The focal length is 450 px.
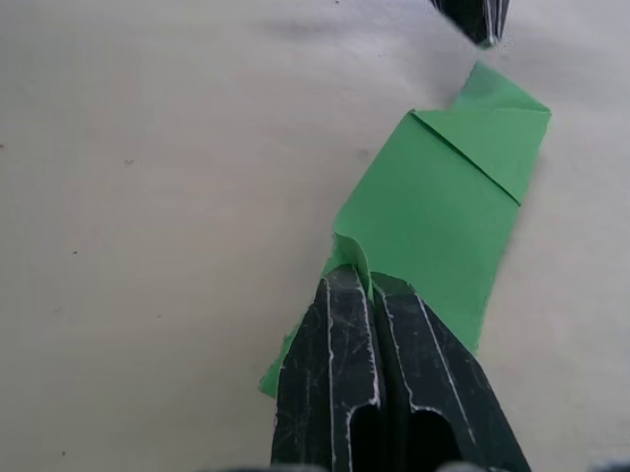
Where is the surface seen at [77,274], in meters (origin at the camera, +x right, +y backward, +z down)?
(-0.052, -0.099, 0.008)

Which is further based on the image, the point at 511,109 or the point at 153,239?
the point at 511,109

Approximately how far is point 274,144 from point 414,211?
1.84 inches

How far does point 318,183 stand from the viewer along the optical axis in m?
0.13

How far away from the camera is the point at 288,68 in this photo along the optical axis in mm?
157

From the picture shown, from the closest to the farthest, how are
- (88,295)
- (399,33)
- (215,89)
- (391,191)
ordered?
1. (88,295)
2. (391,191)
3. (215,89)
4. (399,33)

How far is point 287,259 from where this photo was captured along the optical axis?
0.363 ft

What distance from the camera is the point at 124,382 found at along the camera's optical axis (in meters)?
0.09

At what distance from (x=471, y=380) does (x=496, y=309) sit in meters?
0.06

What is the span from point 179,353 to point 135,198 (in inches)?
1.70

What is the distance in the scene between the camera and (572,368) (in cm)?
10.6

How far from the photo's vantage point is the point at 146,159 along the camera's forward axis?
0.12 m

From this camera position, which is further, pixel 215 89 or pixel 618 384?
pixel 215 89

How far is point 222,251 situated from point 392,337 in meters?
0.06

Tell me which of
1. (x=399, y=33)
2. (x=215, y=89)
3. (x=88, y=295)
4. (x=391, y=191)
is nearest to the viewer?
(x=88, y=295)

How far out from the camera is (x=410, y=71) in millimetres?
170

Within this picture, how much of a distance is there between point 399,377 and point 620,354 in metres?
0.09

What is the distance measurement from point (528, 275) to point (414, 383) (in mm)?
78

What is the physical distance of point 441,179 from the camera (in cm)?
12.6

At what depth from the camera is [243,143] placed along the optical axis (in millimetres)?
132

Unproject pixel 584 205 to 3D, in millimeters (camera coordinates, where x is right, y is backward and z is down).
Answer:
(91, -144, -10)

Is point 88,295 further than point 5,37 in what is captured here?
No

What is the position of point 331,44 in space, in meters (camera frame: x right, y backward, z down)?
(0.006, -0.170, -0.075)
